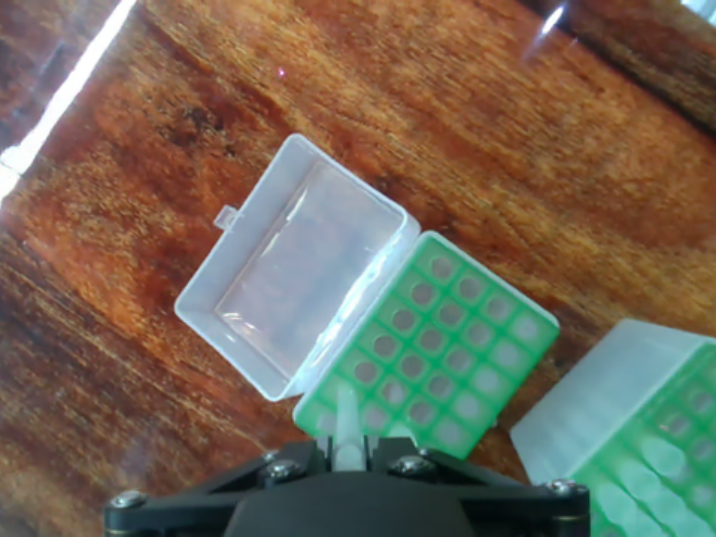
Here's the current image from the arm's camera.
1. Depth of pixel (106, 72) from the viewer (centimeters)? Tell me briefly.
It's roughly 47.3 centimeters from the lens.
2. distance from camera to pixel (167, 421) (centimeters)? Tell me briefly.
That's 48.6 centimeters.
3. What's the spatial distance between pixel (66, 291) and pixel (106, 72) (centimeters)? Tell me briefly.
Looks like 15.7 centimeters.
4. Roughly how far is pixel (143, 452) from pixel (167, 421) in the actual scene (centimeters)? Tell me briefly.
I'd say 2.9 centimeters.
5. Camera-to-pixel (66, 291) range (centimeters)? Tell me briefly.
I'd say 48.3 centimeters.
6. Please report the distance between the lens and pixel (18, 443). (Unit: centimeters) Tell me briefly.
It's about 49.1 centimeters away.
7. Distance of pixel (143, 452) from camera < 76 centimeters? (yes/no)
Yes
